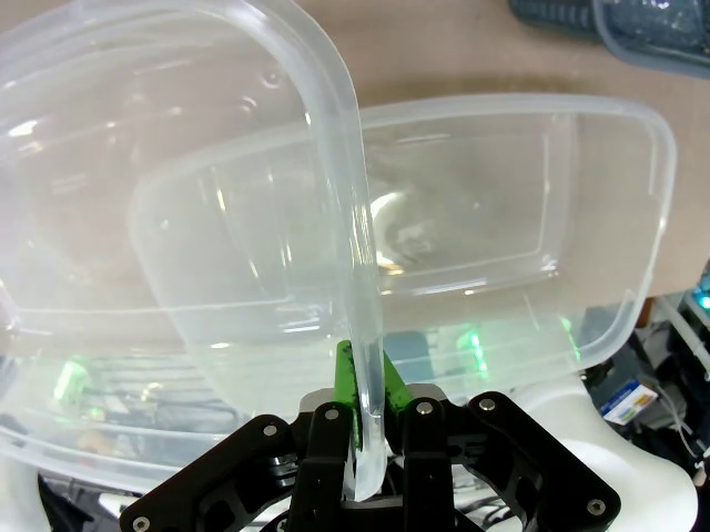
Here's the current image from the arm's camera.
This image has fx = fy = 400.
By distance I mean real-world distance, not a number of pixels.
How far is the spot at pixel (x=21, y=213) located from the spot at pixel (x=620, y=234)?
531 millimetres
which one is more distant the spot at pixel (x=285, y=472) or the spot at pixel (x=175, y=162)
the spot at pixel (x=175, y=162)
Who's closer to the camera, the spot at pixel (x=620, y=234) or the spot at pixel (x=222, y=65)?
the spot at pixel (x=222, y=65)
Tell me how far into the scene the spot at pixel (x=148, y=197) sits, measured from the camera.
262 millimetres
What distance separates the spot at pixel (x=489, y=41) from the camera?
235 millimetres
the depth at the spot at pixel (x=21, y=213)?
252 millimetres
